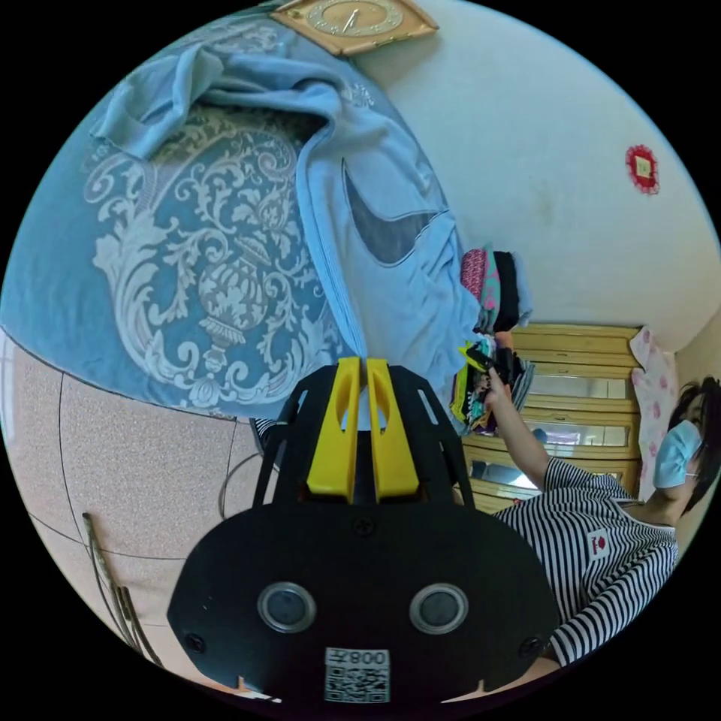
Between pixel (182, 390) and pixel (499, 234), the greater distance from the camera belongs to pixel (499, 234).
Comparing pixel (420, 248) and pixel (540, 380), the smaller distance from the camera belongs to pixel (420, 248).
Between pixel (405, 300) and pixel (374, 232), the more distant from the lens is pixel (405, 300).
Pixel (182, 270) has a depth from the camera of 154 mm.
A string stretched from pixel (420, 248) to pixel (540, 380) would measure 1945 mm.
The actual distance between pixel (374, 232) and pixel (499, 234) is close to 1177 mm.
